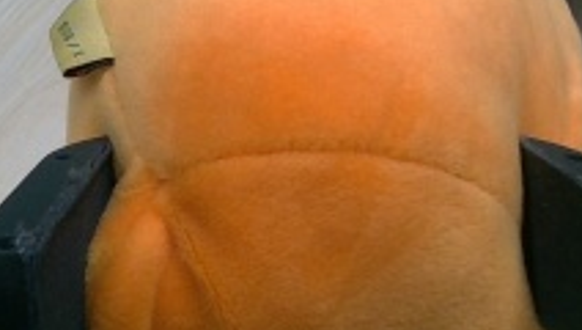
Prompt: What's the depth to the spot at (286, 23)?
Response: 76 millimeters.

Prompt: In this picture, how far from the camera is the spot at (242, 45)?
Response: 77 millimeters.

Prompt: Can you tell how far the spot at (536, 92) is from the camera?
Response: 97 millimeters.

